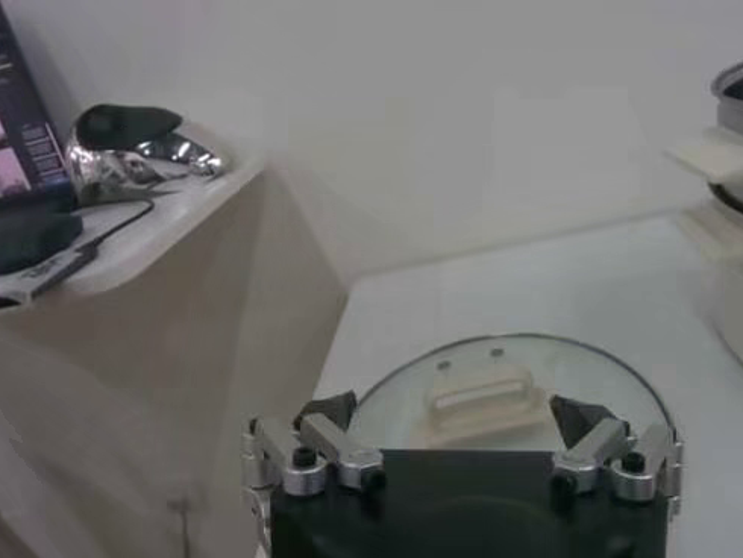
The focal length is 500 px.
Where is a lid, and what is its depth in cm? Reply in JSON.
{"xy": [461, 399], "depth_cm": 39.4}
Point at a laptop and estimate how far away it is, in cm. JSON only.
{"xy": [11, 182], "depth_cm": 64.6}
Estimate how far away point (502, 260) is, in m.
0.683
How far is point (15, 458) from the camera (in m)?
0.828
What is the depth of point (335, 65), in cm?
61.8
